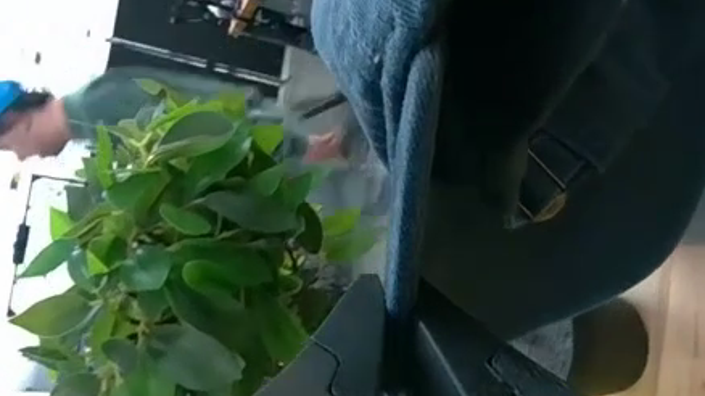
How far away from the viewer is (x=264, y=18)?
11.033 feet

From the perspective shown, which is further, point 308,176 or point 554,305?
point 308,176

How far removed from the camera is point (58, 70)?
3485mm

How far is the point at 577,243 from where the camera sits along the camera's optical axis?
7.29 inches

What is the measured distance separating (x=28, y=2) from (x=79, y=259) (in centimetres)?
393.0

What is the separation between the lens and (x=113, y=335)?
0.24 metres

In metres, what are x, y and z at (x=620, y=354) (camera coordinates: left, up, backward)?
(-0.199, -0.117, -0.382)

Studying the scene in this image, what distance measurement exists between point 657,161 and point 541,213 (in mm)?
50

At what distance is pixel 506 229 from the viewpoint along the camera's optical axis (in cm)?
17.2

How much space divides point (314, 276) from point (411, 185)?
0.20m

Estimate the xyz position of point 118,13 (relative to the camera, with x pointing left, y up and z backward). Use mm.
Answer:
(1551, 1219, -3465)

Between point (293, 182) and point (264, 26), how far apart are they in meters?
3.33

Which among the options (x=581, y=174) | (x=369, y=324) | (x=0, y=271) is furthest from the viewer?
(x=0, y=271)

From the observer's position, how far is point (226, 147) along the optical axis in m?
0.25

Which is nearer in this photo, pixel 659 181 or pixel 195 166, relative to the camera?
pixel 659 181

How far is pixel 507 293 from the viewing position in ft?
0.59

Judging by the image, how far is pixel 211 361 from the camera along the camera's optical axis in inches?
9.07
